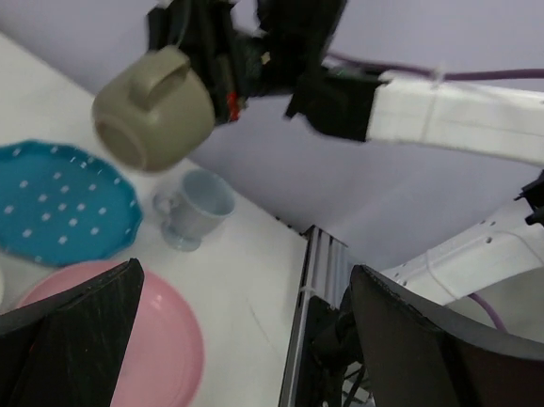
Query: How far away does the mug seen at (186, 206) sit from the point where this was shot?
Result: 47.2 cm.
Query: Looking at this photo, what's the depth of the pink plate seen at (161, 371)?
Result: 40.4 cm.
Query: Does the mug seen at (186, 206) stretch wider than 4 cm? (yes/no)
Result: Yes.
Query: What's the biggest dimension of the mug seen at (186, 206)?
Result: 11.8 cm.
